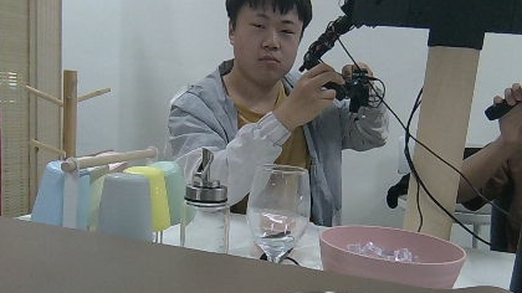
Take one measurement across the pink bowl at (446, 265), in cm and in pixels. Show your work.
Physical size ≈ 17.8 cm
Edge pixels: (320, 243), (461, 266)
Apparent size = √((461 − 320)² + (266 − 243)²) = 143 px
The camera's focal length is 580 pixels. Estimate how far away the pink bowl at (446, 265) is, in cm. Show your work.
Depth = focal length × physical size ÷ apparent size = 580 × 17.8 ÷ 143 = 72.2 cm
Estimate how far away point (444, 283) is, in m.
0.72
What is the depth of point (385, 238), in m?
0.87
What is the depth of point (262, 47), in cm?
126.1
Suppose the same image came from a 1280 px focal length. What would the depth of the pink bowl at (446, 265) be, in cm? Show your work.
Depth = focal length × physical size ÷ apparent size = 1280 × 17.8 ÷ 143 = 159.3 cm
